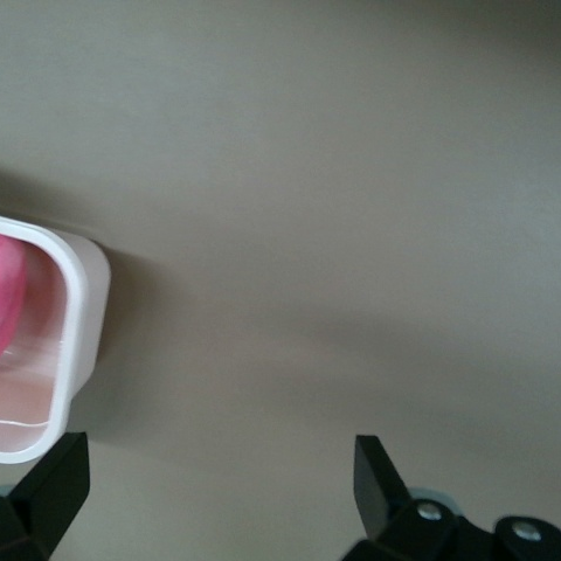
* **the box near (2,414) lateral side vs the fingertips:** left
* **depth to the box:** 50.1 cm
